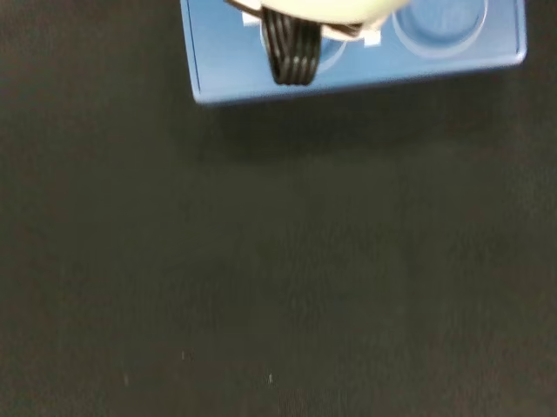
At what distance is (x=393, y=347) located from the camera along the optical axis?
25.7 centimetres

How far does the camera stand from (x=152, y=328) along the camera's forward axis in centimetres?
27.1

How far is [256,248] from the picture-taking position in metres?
0.28

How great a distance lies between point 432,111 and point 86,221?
198 millimetres

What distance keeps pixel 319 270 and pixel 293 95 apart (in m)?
0.10

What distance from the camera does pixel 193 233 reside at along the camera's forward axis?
0.28 metres

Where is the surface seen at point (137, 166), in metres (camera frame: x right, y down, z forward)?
(-0.080, -0.024, 0.299)

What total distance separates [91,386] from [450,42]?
24.8 centimetres

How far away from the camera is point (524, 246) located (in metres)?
0.27

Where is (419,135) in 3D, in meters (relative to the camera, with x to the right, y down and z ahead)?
(0.074, -0.040, 0.288)

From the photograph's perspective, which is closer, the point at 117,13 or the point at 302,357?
the point at 302,357

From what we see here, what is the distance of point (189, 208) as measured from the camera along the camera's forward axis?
287mm

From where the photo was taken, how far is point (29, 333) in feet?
0.93

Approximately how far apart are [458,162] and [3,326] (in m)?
0.26

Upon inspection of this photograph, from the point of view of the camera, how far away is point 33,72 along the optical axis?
323 millimetres

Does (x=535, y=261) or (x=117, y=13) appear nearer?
(x=535, y=261)

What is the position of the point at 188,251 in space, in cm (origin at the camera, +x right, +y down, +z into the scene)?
(-4.9, 2.2, 28.0)

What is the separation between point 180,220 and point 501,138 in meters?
0.17

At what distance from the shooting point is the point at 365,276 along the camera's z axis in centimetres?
26.7

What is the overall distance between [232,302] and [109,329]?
65 mm
